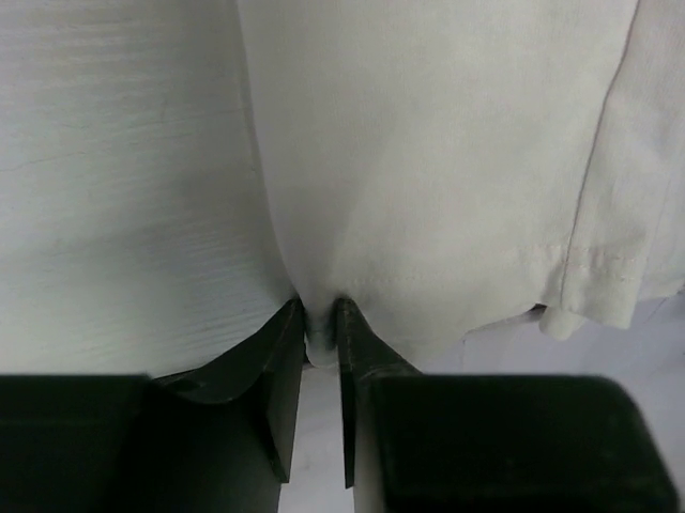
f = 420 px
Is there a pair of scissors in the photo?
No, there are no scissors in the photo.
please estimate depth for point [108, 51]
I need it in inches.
3.4 inches or so.
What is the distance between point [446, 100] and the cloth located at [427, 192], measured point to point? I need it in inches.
Estimated: 1.1 inches.
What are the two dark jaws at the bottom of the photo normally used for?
They are used for gripping and holding things.
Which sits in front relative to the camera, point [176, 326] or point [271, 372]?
Point [271, 372].
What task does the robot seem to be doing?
Gripping fabric, perhaps to fold or move it
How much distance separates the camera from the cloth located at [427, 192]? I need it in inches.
It's 5.0 inches away.
